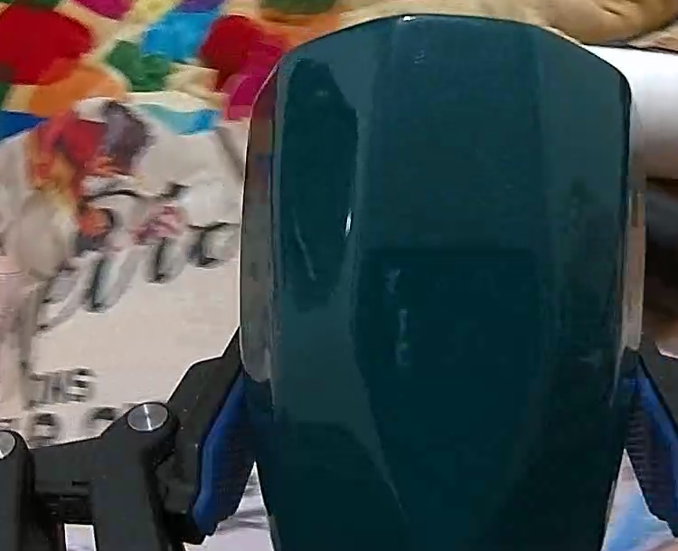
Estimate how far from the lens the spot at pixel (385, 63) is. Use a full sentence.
The spot at pixel (385, 63) lies at roughly 67 millimeters from the camera.
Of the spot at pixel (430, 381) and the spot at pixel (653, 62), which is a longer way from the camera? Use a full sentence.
Between the spot at pixel (653, 62) and the spot at pixel (430, 381), the one that lies farther from the camera is the spot at pixel (653, 62).
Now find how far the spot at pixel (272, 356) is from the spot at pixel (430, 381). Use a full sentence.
The spot at pixel (430, 381) and the spot at pixel (272, 356) sit about 22 millimeters from each other.
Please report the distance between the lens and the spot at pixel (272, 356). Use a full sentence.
Seen from the camera, the spot at pixel (272, 356) lies at a depth of 77 millimeters.
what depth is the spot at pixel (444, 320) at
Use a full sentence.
In this image, the depth of the spot at pixel (444, 320) is roughly 68 millimeters.
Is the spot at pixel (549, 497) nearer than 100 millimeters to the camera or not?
yep
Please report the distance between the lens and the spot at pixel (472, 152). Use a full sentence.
The camera sees the spot at pixel (472, 152) at a depth of 66 millimeters.
